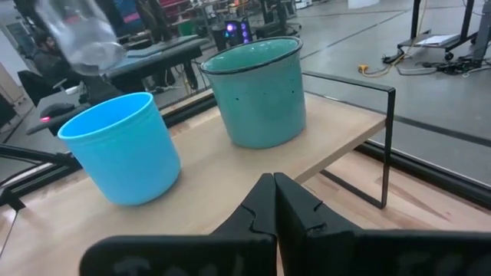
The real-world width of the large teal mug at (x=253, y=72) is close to 9.2cm.
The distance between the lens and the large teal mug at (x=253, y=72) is 22.4cm.
